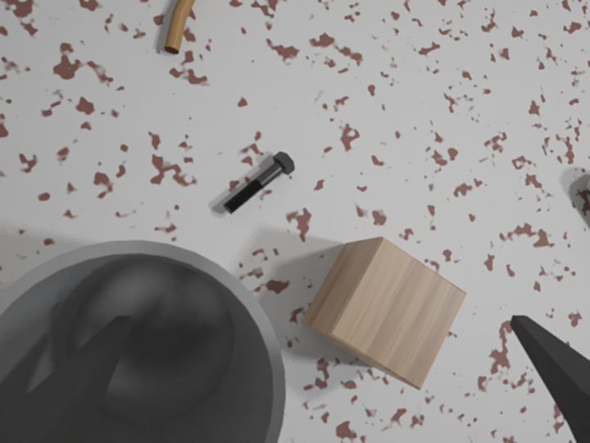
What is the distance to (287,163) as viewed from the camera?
194mm

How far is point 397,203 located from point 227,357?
105 mm

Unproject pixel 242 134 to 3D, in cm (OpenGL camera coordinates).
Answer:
(-2.4, 3.9, -20.0)

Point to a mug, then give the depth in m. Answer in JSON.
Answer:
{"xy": [165, 350], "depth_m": 0.178}

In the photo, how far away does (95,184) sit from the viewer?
18.3 centimetres

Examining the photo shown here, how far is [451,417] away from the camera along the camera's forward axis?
0.686 ft

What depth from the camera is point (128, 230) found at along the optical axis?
0.603ft

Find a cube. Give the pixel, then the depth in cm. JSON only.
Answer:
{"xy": [385, 308], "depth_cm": 16.3}

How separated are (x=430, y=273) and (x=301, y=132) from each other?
0.087m

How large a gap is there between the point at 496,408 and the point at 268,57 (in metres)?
0.200

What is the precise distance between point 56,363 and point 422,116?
0.192 meters

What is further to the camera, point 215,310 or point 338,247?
point 338,247

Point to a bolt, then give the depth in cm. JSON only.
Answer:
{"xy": [261, 181], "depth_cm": 19.2}

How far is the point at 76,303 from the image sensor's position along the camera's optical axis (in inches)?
6.42

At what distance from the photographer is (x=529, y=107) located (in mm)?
240

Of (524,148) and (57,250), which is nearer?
(57,250)

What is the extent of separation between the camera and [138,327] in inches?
6.96

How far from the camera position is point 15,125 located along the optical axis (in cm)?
17.8

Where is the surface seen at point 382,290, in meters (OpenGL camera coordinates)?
(0.032, -0.025, -0.163)

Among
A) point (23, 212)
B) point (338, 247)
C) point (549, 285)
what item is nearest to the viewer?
point (23, 212)
